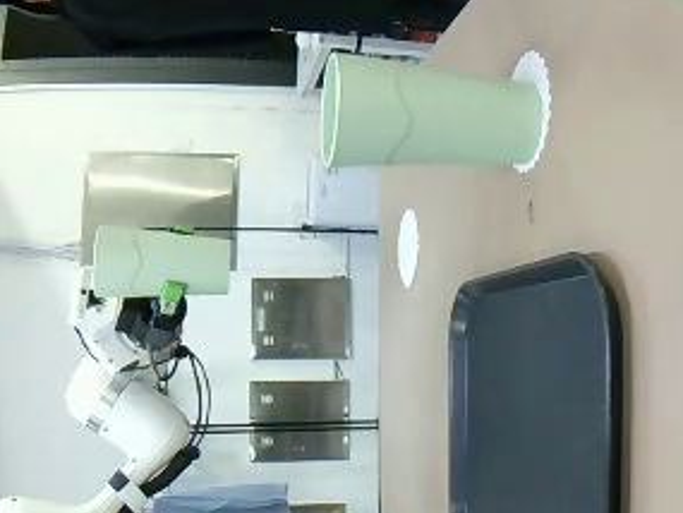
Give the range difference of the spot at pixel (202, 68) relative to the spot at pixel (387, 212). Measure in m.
approximately 3.43 metres
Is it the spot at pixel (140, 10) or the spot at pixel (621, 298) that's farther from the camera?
the spot at pixel (140, 10)
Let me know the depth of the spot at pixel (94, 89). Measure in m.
approximately 4.55 metres
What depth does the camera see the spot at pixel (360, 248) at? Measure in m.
approximately 4.60 metres
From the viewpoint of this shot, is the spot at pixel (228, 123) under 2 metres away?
no
